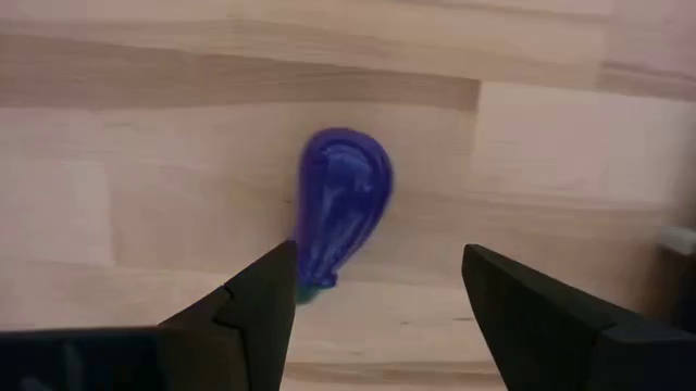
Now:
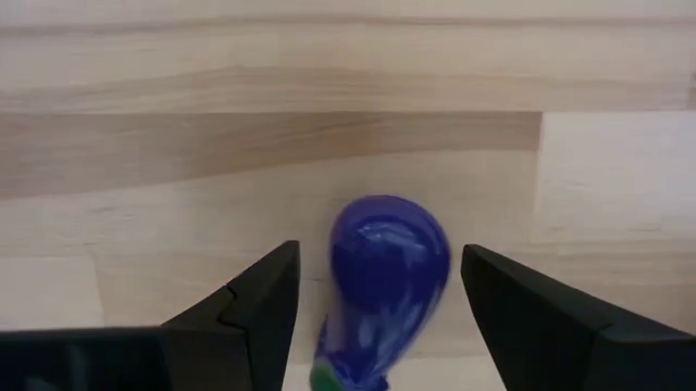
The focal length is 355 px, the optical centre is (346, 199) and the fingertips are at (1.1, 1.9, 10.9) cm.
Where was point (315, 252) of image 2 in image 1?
[286, 177]
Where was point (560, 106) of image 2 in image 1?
[495, 78]
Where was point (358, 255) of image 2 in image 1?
[321, 180]
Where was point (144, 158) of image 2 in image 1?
[157, 85]
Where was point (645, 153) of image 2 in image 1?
[563, 124]
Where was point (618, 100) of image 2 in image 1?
[542, 77]
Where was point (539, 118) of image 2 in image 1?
[478, 86]
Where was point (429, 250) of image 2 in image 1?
[376, 177]
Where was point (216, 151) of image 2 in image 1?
[217, 86]
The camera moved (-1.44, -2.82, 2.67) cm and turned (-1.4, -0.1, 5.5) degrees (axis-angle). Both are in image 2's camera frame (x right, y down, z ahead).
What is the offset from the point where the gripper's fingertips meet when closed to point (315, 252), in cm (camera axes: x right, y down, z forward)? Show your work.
In image 1: (286, 177)
Lens distortion: small
Without the rotation = (286, 177) rotated by (1.4, 0.1, -5.5) degrees = (284, 174)
Shift in y = 174 - 252 = -78 px
Pixels from centre = 174 - 199 = -25 px
Depth = (focal length * move down - pixels from centre * move ahead) / shift = (355 * (-2.82) - (-25) * 2.67) / (-78) = (-1001.1 - (-66.75)) / (-78) = -934.35 / (-78) = 12.0 cm
Right of the camera = (x - centre x) * depth / focal length = (315 - 346) * 12.0 / 355 = -1.0 cm
Down from the camera = (y - centre y) * depth / focal length = (252 - 199) * 12.0 / 355 = 1.8 cm
From the fingertips = (right, down, depth) - fingertips = (-1.0, 1.8, 12.0) - (1.1, 1.9, 10.9) = (-2.1, -0.1, 1.1) cm
If I closed now, would that point be between the fingertips? maybe
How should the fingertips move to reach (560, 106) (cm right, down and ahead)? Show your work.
In image 1: (495, 78)
Lens distortion: small
Without the rotation = (495, 78) rotated by (1.4, 0.1, -5.5) degrees = (484, 54)
Shift in x = 484 - 560 = -76 px
Pixels from centre = 484 - 346 = 138 px
Depth = (focal length * move right - pixels from centre * move ahead) / shift = (355 * (-1.44) - 138 * 2.67) / (-76) = (-511.2 - 368.46) / (-76) = -879.66 / (-76) = 11.6 cm
Right of the camera = (x - centre x) * depth / focal length = (560 - 346) * 11.6 / 355 = 7.0 cm
Down from the camera = (y - centre y) * depth / focal length = (106 - 199) * 11.6 / 355 = -3.0 cm
From the fingertips = (right, down, depth) - fingertips = (7.0, -3.0, 11.6) - (1.1, 1.9, 10.9) = (5.9, -4.9, 0.7) cm
If I closed now, would that point be between the fingertips? no
